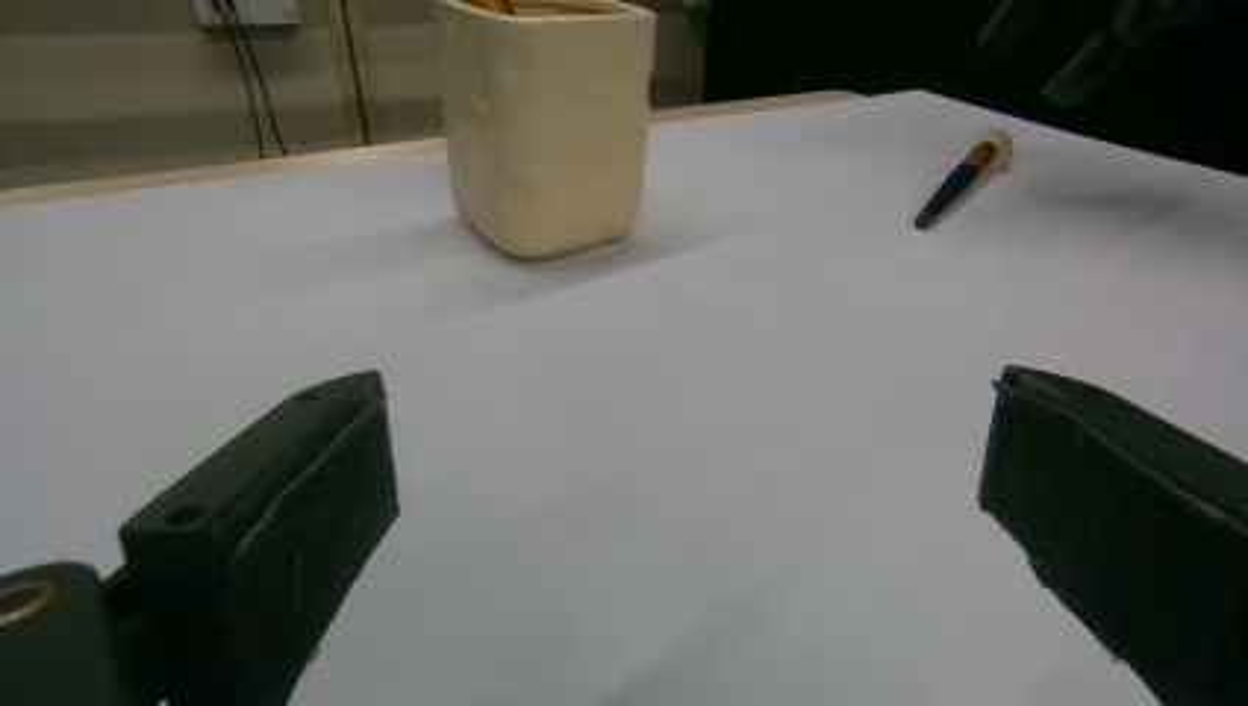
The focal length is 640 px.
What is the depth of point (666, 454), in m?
0.210
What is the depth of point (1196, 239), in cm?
38.9
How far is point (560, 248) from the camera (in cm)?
31.2
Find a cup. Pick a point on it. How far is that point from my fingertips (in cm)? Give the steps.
Where the fingertips would meet: pixel (679, 395), depth ≈ 11.4 cm
Cup: pixel (551, 125), depth ≈ 27.2 cm
Ahead = object depth - fingertip depth = 27.2 - 11.4 = 15.8 cm
Right of the fingertips ≈ -4.1 cm
Down from the fingertips ≈ -10.5 cm
Distance = √(ahead² + right² + down²) = √(15.8² + (-4.1)² + (-10.5)²) = 19.4 cm
